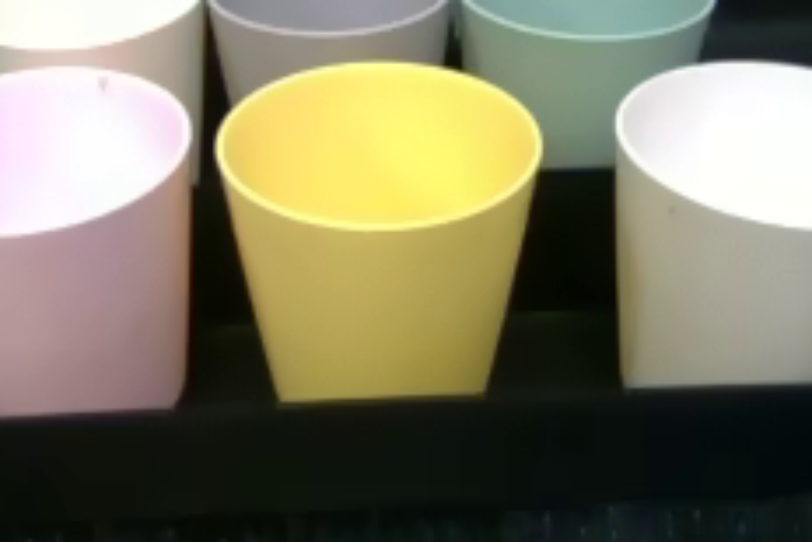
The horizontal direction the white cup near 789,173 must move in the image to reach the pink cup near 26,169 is left.
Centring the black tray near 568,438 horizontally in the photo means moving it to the left.
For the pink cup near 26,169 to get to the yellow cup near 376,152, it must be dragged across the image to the right.
